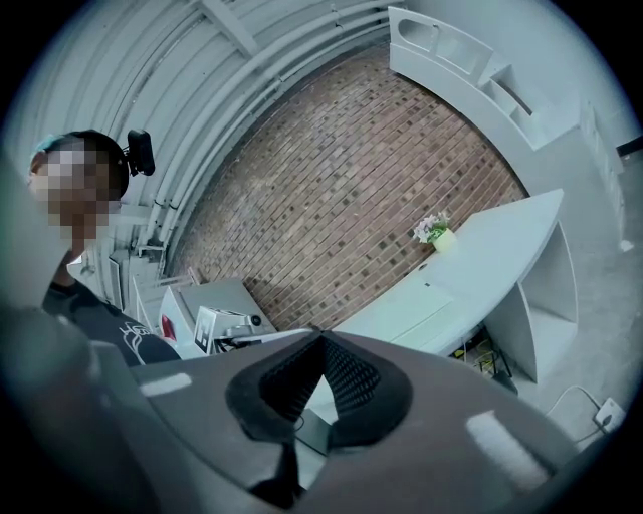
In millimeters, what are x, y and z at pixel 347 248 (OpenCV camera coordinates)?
(164, -47, 929)

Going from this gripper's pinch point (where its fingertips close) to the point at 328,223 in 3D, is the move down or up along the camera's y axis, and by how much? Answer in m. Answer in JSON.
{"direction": "up", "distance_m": 0.261}

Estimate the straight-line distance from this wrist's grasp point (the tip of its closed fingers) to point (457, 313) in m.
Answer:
0.406

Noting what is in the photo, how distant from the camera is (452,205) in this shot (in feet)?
2.372

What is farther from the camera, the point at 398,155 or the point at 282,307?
the point at 282,307

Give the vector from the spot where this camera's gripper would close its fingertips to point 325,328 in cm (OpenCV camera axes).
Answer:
(3.8, 45.9, 89.9)

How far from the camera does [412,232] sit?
0.812m

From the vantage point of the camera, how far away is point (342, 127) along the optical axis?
0.872 m

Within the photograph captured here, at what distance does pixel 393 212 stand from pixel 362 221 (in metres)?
0.195

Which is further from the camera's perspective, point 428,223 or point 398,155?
point 398,155

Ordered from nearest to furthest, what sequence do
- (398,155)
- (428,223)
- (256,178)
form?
(428,223) < (398,155) < (256,178)

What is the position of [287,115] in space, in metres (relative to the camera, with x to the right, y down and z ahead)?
(-0.272, -1.162, 0.978)

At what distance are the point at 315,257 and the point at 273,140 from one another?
101.1cm

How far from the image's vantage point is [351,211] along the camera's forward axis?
2.973 feet

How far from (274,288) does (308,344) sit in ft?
3.525

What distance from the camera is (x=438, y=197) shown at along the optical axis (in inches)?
29.38

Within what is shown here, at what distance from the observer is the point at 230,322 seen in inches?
7.29

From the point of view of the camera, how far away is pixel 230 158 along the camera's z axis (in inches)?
45.80

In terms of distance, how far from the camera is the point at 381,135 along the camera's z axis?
806 millimetres

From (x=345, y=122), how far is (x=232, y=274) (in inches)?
58.85

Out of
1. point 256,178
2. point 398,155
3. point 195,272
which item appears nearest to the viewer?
point 398,155

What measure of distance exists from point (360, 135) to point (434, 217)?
2.354ft

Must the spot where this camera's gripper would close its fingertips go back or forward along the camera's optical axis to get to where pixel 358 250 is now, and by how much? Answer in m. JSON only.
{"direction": "forward", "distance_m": 0.804}

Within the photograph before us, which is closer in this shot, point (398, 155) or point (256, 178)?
point (398, 155)

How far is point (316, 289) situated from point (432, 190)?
97.0 cm

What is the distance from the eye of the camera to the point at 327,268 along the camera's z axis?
3.198ft

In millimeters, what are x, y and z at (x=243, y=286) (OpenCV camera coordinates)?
(-596, 238, 1092)
